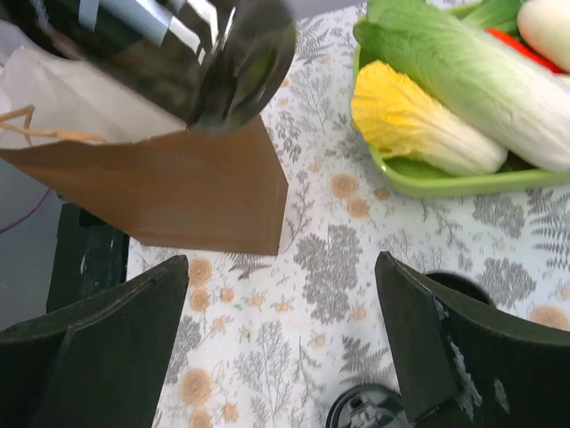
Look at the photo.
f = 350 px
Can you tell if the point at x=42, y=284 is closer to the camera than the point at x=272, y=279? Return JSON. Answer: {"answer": false}
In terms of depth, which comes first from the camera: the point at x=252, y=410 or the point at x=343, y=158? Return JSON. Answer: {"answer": "point at x=252, y=410"}
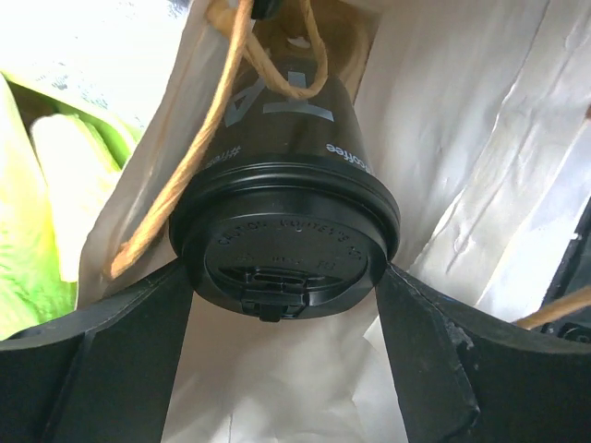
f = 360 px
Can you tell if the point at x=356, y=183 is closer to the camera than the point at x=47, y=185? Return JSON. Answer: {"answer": true}
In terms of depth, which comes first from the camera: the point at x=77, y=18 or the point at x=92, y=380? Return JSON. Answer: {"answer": "point at x=92, y=380"}
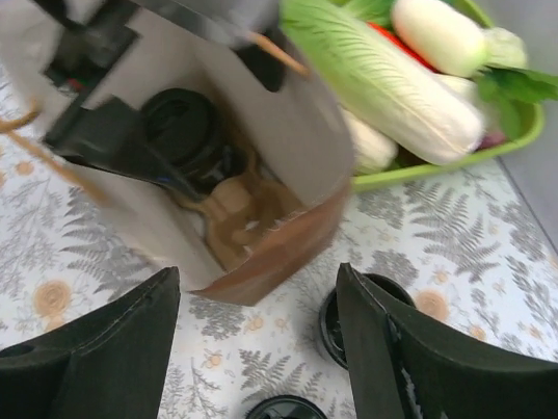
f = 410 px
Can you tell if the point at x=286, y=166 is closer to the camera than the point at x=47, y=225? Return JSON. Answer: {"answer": true}
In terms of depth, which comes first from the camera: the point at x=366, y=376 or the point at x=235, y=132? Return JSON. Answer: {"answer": "point at x=366, y=376"}
